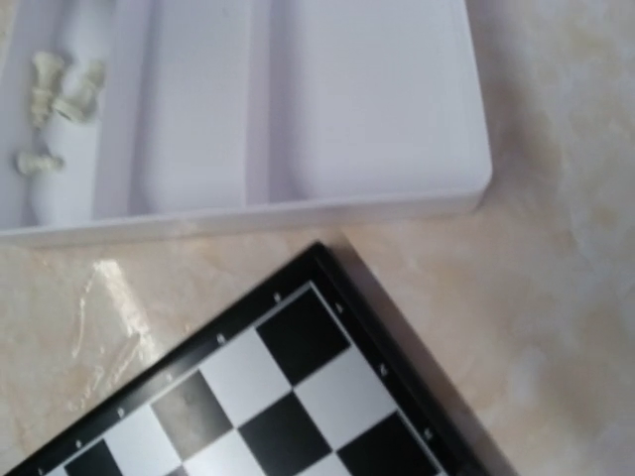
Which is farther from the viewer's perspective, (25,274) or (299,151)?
(25,274)

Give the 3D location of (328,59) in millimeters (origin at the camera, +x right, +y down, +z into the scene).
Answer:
(8, -94, 256)

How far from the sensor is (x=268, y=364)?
216 mm

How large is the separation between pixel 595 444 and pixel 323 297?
135 mm

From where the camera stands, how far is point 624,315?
199 millimetres

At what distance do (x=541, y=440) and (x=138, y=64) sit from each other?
293mm

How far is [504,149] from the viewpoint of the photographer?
8.96 inches

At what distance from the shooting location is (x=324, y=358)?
0.692 ft

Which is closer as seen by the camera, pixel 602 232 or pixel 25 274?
pixel 602 232

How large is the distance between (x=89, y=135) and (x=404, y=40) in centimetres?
18.9

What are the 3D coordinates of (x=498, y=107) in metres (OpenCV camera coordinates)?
(0.089, -0.063, 0.232)

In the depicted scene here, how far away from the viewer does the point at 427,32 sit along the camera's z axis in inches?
9.70

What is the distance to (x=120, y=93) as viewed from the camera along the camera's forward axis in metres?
0.287

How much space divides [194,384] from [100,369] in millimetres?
68

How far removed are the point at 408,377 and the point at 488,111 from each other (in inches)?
5.12

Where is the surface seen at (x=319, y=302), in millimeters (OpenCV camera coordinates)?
(3, 28, 217)

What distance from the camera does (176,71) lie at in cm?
27.9

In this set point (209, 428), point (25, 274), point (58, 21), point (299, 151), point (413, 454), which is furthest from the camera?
point (58, 21)

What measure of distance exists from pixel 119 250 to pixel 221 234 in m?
0.061

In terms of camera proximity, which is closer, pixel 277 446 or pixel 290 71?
pixel 277 446

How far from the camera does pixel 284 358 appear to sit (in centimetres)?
21.5

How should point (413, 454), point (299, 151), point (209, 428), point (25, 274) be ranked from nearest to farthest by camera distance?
point (413, 454)
point (209, 428)
point (299, 151)
point (25, 274)

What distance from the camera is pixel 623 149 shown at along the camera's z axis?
213 mm
